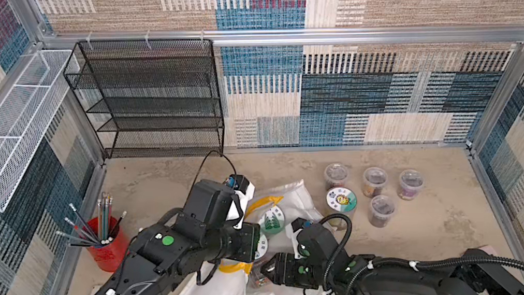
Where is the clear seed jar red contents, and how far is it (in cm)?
(375, 176), 108.6 cm
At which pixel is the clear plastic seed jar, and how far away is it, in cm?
(337, 172), 110.1 cm
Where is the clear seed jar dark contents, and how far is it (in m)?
(410, 181), 1.076 m
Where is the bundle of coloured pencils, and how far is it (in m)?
(104, 201), 0.909 m
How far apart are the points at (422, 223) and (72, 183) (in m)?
0.977
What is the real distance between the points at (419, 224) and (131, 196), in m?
0.809
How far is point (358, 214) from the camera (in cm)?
106.0
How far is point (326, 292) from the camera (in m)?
0.711
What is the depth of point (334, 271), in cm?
72.7
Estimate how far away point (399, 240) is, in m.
1.034
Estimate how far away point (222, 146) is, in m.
1.131
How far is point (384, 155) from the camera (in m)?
1.220
